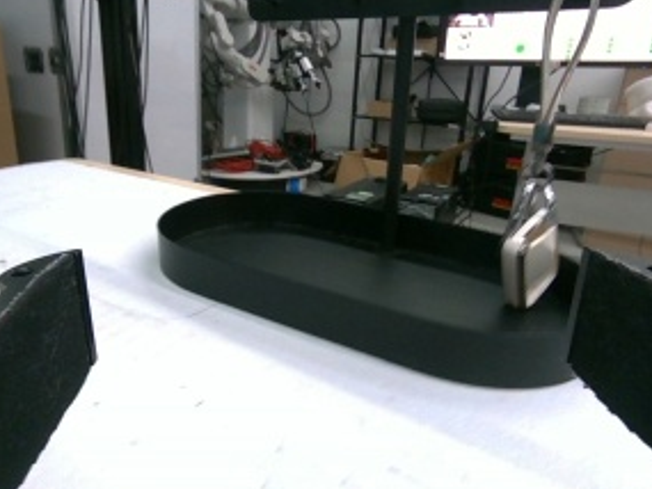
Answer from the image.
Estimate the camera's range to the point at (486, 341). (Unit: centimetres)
23.1 cm
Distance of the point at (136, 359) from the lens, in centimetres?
23.5 cm
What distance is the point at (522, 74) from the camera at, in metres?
1.606 m
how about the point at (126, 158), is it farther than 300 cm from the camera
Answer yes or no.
No
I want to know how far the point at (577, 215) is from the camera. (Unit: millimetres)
1751 mm
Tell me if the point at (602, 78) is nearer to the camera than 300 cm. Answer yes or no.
Yes
